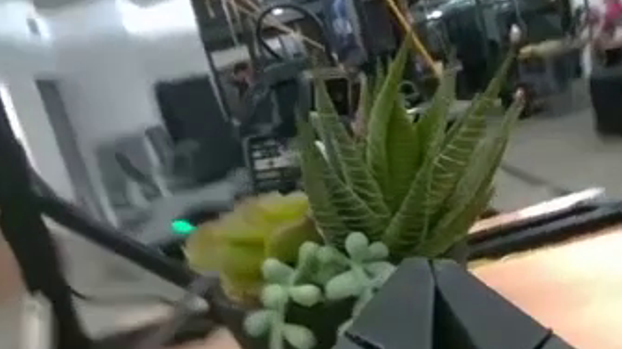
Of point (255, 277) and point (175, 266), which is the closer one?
point (255, 277)

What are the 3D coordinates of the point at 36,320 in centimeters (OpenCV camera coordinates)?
(-32.1, 17.2, 74.5)

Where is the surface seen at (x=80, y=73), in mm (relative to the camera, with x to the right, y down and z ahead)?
(-1871, -829, 5176)

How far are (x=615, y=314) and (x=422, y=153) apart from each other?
0.121 metres

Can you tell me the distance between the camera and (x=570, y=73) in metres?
5.639

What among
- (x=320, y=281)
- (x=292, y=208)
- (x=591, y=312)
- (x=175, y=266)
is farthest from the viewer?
(x=175, y=266)

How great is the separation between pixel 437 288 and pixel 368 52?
4.144ft

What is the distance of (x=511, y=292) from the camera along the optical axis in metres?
0.303

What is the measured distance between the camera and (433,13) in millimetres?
5654

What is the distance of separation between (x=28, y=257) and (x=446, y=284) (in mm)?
755

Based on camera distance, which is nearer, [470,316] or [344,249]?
[470,316]

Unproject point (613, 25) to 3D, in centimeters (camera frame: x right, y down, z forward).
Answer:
(280.8, -139.0, 532.4)

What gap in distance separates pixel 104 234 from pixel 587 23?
5.678 meters

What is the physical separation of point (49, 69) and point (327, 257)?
5.433m

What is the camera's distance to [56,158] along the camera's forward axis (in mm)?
5327

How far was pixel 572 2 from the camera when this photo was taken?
17.860ft

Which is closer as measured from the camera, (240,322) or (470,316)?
(470,316)

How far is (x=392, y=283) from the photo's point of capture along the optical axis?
0.093 meters

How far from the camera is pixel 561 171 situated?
4345 millimetres

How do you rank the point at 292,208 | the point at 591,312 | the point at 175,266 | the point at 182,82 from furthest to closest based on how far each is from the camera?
1. the point at 182,82
2. the point at 175,266
3. the point at 591,312
4. the point at 292,208

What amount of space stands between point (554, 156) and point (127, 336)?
4.668 metres

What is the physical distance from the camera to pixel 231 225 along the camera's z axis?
24.9 cm

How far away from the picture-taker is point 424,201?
0.673ft
